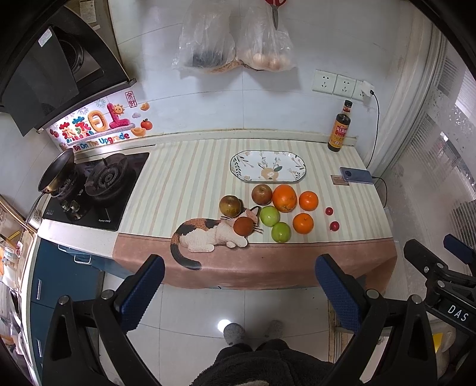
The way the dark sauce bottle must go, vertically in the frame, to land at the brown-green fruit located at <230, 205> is down.
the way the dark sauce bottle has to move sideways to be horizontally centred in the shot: left.
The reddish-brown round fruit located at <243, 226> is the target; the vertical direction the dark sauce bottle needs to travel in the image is down.
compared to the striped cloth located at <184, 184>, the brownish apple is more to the right in this shot.
